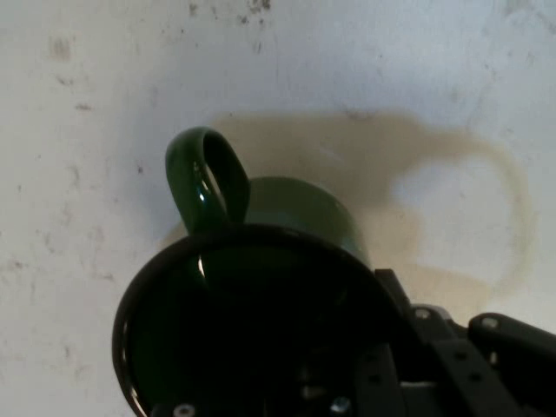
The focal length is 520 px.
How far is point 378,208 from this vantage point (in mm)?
232

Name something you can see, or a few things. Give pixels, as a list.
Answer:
- green mug (295, 217)

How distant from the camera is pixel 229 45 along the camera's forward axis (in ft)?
0.730

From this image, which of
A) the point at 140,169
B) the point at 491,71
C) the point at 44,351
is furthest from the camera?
the point at 44,351

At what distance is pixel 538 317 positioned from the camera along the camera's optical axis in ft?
0.774

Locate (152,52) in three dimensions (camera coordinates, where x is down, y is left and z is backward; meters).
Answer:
(-0.067, 0.054, -0.227)

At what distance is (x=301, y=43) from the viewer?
219mm

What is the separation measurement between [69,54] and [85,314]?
122 mm

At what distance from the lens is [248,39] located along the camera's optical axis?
221 millimetres

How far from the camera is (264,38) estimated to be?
0.220m

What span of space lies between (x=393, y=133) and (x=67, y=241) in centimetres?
15.9

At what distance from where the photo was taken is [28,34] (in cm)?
23.1

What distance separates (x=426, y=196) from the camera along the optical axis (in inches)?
8.99

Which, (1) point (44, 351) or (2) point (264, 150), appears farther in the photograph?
(1) point (44, 351)

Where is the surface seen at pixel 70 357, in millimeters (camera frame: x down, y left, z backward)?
(75, 104, -266)

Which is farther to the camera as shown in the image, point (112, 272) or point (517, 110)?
point (112, 272)

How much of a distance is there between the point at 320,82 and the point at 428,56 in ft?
0.147

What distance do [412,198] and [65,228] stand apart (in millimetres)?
161
